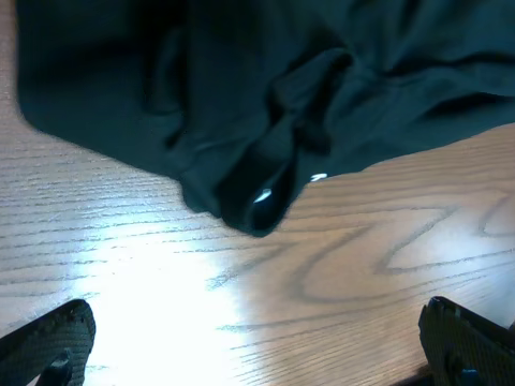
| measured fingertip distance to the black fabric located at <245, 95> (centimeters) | 17 |
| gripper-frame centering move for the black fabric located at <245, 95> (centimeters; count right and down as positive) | [-1, -3] |
